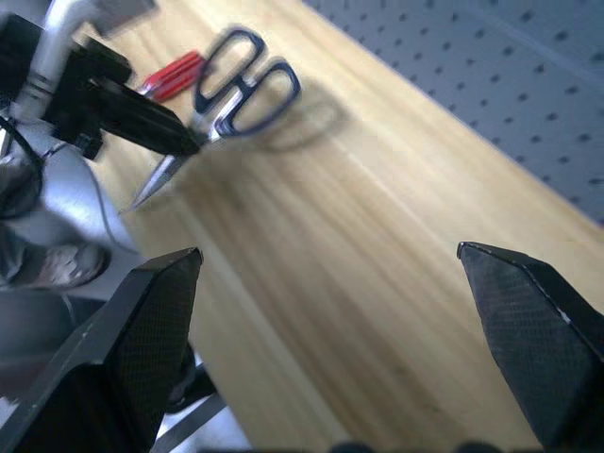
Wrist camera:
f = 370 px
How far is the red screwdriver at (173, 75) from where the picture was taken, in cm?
35.3 centimetres
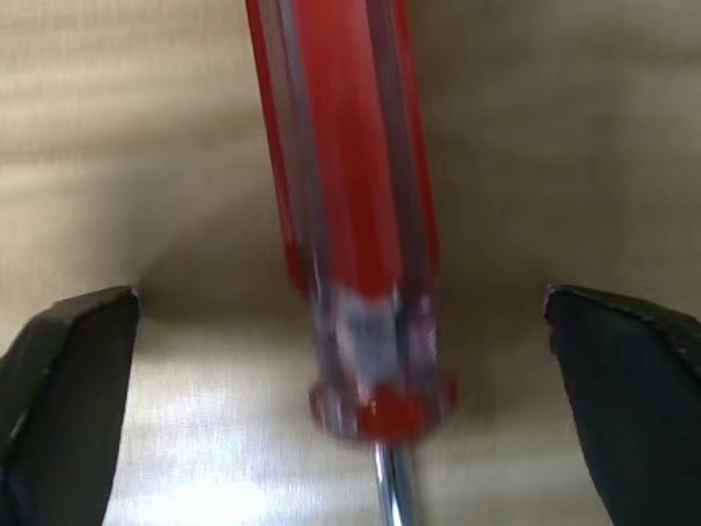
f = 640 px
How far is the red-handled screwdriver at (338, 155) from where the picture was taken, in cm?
8.2 centimetres
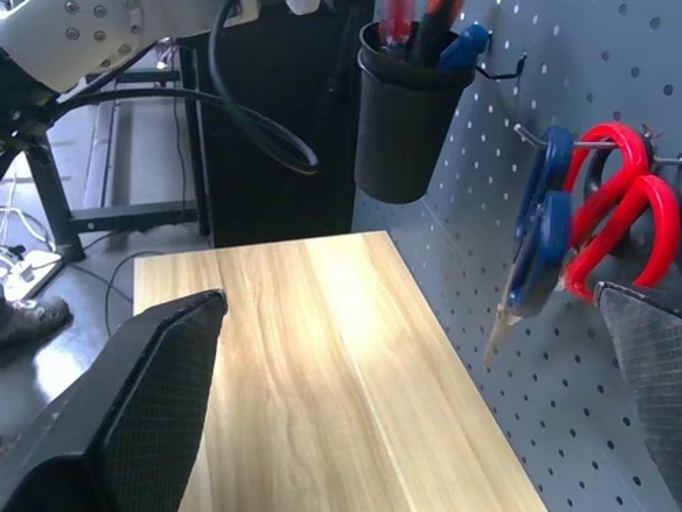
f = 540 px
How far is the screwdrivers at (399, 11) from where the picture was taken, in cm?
30.7 centimetres
